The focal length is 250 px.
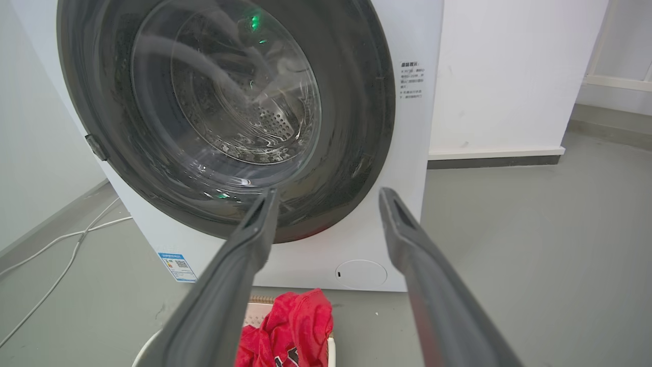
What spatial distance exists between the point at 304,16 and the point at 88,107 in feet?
1.155

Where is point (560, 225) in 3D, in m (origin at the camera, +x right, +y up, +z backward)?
(0.673, -0.125, -0.690)

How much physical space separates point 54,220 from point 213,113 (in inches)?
49.56

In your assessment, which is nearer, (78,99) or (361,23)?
(361,23)

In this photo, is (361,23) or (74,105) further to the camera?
(74,105)

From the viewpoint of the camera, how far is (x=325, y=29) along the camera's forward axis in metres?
0.274

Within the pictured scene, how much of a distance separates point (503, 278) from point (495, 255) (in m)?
0.070

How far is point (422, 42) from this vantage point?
11.32 inches

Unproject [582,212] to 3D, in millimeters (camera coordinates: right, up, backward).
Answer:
(773, -91, -717)

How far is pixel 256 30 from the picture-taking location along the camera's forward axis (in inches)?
13.52

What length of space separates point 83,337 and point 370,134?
851 millimetres

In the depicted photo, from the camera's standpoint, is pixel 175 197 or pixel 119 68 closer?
pixel 119 68

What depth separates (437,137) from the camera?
0.898 metres

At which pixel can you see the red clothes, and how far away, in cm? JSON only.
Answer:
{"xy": [290, 326], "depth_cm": 40.3}

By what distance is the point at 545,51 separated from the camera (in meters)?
0.698

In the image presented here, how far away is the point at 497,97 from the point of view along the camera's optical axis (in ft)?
2.595

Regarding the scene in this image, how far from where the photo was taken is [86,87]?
352 mm

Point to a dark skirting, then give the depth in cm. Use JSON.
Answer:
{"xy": [499, 160], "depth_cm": 91.6}

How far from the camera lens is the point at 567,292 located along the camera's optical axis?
1.752 feet
